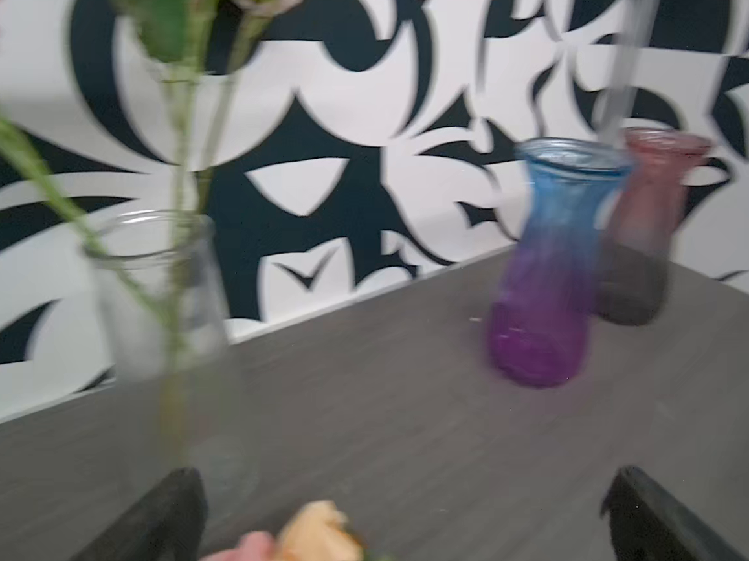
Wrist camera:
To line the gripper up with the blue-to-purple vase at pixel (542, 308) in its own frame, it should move 14.3 cm to the right and 15.1 cm down.
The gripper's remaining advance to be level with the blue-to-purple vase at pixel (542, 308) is 28.9 cm.
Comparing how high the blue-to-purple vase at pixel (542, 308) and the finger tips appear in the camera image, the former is higher.
